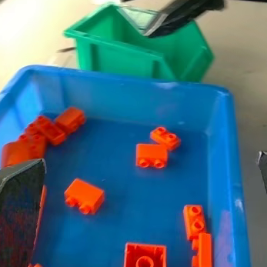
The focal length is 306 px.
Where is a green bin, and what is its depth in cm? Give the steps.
Position in the image: (110, 51)
Edges: (64, 32), (210, 50)
Span in pixels = sqrt((210 - 64)**2 + (50 - 32)**2) = 147 px
Physical span ~ 18.1 cm
Depth = focal length * physical span / span in pixels = 306 * 18.1 / 147 = 37.7 cm
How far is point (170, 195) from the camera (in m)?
0.283
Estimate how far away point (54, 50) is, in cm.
47.1
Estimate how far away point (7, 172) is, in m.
0.078
